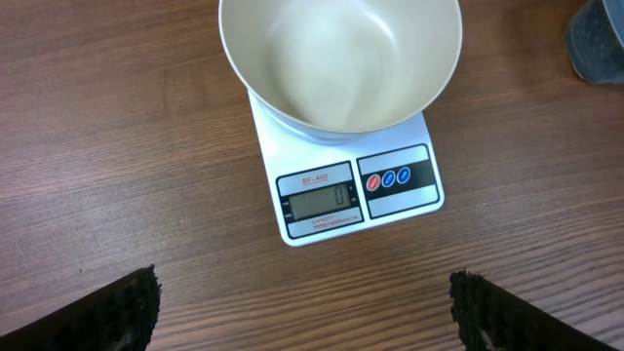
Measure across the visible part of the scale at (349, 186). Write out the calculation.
True size ~ 14.9 cm
Edges: (266, 171), (427, 133)
Size in pixels = sqrt((427 - 266)**2 + (171 - 133)**2) = 165 px
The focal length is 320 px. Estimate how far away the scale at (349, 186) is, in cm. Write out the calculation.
Depth = focal length * true size / size in pixels = 320 * 14.9 / 165 = 28.9 cm
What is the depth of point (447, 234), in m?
0.298
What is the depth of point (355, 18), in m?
0.285
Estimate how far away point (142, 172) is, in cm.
28.7
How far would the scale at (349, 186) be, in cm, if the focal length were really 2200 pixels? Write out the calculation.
Depth = focal length * true size / size in pixels = 2200 * 14.9 / 165 = 198.7 cm
